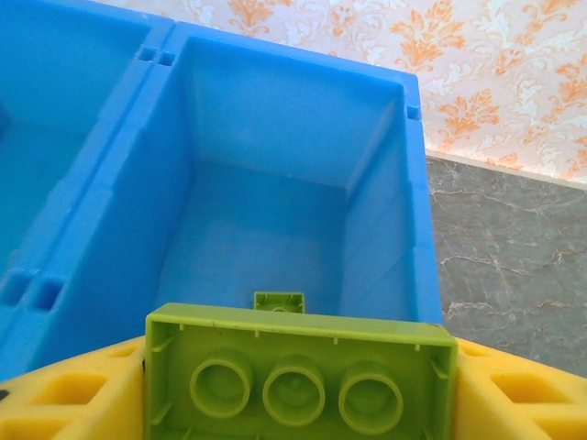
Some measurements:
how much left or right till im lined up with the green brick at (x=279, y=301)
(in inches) 0.5 in left
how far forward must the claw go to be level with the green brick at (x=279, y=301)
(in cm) roughly 11.2 cm
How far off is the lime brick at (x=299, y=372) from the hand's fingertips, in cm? roughly 2.2 cm
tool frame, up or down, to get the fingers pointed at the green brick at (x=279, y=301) down
